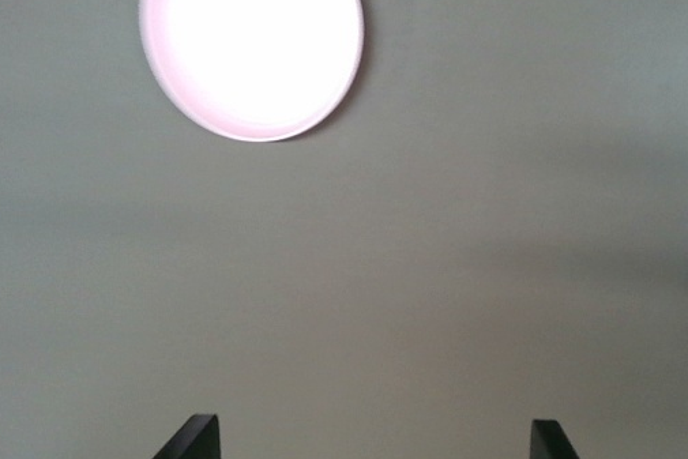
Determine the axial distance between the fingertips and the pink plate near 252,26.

0.336 m.

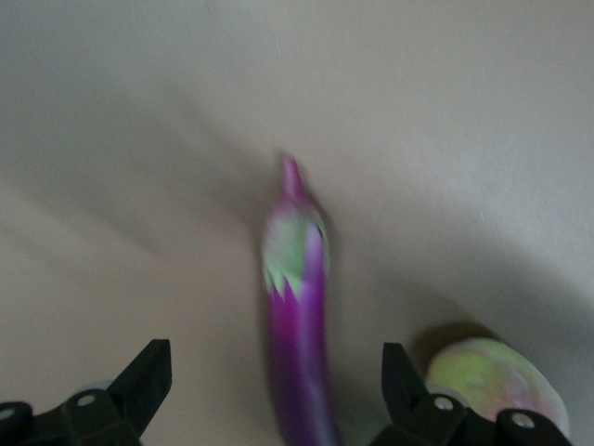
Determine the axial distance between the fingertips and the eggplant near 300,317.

0.047 m.

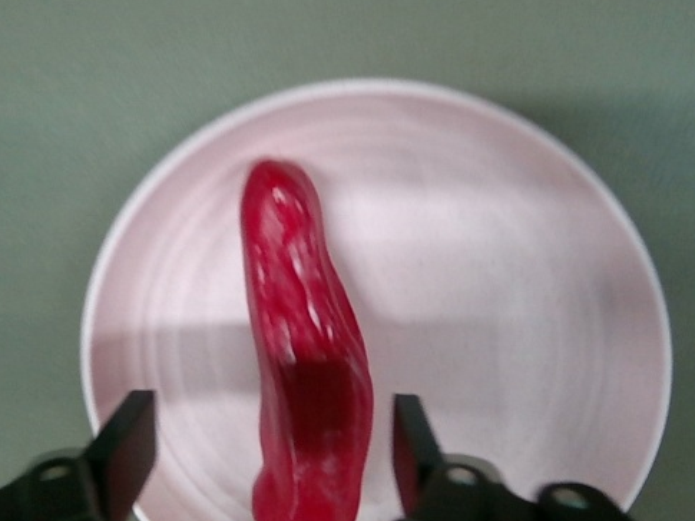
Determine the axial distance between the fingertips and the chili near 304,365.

0.012 m.

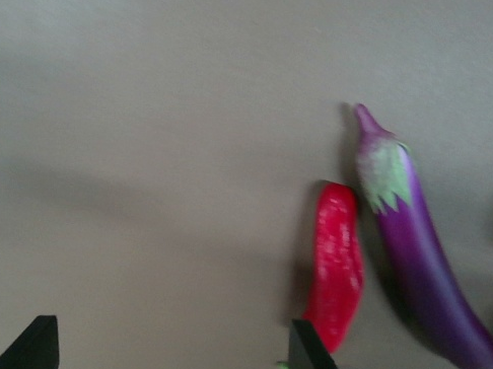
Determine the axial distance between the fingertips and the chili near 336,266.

0.128 m.

